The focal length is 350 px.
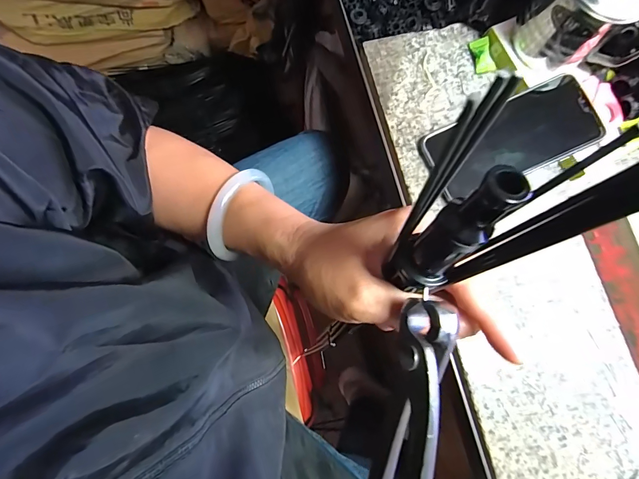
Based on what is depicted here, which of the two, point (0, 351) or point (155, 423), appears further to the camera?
point (155, 423)

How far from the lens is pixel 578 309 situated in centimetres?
33.2

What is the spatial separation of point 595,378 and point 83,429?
0.399 m

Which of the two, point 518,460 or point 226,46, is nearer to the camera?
point 518,460

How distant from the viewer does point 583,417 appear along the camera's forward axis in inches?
12.39

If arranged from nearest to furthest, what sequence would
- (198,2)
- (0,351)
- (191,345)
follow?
(0,351) → (191,345) → (198,2)

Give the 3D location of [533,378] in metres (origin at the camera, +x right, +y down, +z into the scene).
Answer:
(0.194, 0.126, 0.318)

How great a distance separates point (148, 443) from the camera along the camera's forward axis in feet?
0.646

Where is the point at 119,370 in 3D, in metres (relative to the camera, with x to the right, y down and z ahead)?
(-0.108, 0.071, 0.190)

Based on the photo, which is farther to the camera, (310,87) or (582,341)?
(310,87)

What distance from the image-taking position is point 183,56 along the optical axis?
118.6 cm

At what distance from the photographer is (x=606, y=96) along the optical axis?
1.155 ft

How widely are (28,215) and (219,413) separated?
8.13 inches

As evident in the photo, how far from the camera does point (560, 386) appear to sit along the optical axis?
12.52 inches

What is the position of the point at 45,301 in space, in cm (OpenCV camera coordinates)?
(-12.0, 2.7, 15.4)

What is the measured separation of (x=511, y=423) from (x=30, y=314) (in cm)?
35.8

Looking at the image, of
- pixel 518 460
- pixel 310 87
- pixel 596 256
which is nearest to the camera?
pixel 518 460

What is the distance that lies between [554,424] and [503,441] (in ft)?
0.162

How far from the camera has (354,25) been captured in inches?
15.22

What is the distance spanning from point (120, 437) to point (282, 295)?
0.498 metres

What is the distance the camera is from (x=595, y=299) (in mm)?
335

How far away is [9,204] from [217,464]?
0.225m

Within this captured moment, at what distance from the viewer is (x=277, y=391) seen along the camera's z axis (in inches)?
15.01
